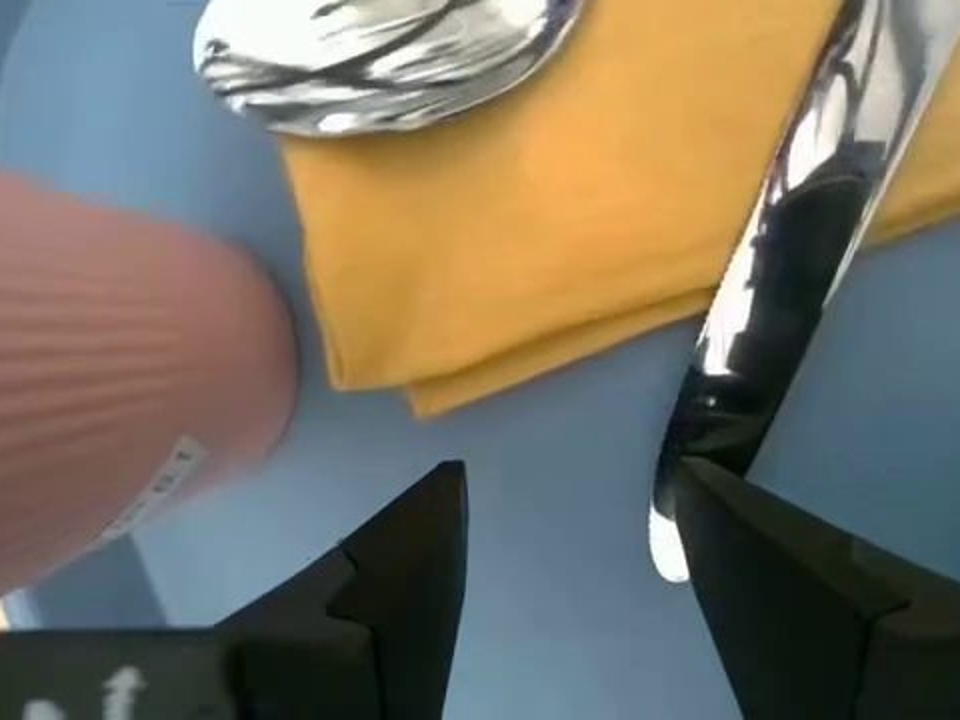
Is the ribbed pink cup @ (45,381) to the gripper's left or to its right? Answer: Left!
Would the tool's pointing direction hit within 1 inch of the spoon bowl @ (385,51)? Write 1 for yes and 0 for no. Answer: 0
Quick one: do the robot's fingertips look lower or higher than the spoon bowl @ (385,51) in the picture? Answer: In the picture, the robot's fingertips appear lower than the spoon bowl @ (385,51).
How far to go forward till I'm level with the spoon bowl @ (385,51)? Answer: About 1.1 centimetres, forward only.
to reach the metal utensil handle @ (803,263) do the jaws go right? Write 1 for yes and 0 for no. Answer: 1
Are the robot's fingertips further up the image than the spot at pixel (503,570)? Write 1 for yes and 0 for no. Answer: 1.
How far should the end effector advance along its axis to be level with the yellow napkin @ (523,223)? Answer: Still 0.7 centimetres.
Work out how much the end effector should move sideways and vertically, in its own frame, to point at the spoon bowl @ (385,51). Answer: Move the gripper 2.9 centimetres to the left and 6.7 centimetres up.
